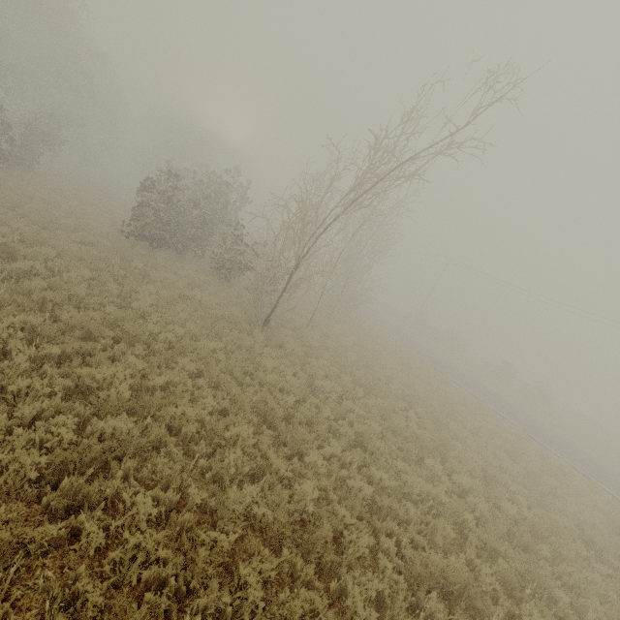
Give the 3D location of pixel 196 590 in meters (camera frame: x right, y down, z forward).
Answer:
(-1.43, 3.53, 3.90)

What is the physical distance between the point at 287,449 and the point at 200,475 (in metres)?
2.12

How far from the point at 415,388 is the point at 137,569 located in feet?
51.1

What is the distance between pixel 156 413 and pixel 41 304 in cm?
476

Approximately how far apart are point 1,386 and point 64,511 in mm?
2811

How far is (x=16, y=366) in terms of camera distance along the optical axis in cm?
571

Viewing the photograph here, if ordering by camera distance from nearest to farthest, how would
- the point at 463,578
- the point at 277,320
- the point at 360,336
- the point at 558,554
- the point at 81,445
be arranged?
the point at 81,445 < the point at 463,578 < the point at 558,554 < the point at 277,320 < the point at 360,336

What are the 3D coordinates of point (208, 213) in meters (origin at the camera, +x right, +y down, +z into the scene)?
(-6.74, -6.42, 20.64)

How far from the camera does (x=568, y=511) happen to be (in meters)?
10.9

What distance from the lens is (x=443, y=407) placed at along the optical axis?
615 inches

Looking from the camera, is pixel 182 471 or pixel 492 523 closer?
pixel 182 471

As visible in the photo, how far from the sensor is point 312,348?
53.1 feet

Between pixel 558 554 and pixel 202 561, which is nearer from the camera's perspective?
pixel 202 561

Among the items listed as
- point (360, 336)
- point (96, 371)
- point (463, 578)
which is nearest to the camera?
point (463, 578)

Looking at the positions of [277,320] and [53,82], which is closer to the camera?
[277,320]

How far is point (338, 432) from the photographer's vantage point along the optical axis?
30.9ft

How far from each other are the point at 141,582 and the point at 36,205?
19.1 metres

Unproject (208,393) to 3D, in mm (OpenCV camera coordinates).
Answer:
(-2530, 2094, 7746)

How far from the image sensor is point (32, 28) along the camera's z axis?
26.6 meters

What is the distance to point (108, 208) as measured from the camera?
25.2 m

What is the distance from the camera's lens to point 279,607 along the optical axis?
397 centimetres

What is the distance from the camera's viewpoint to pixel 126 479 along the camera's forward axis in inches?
198
